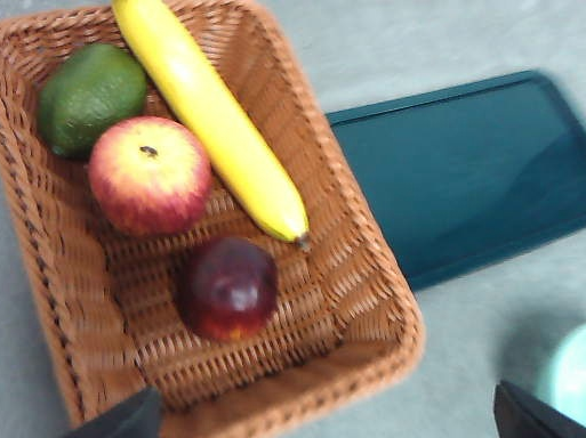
Query: From the camera's view, which side of the yellow banana at 213,114 should you push, right or left, to slide it toward the green fruit at 90,96?
Result: right
Query: To slide the green fruit at 90,96 toward the plum at 227,289, which way do I push it, left or right, from the camera's view?
Result: right
Query: A scan reads the image's pixels row by row starting from the top. Which does it reach first, the plum at 227,289 or the green fruit at 90,96?
Result: the green fruit
Query: Would the plum at 227,289 have a smaller row number than the green fruit at 90,96 in an image array where row 0 is the top?
Result: no
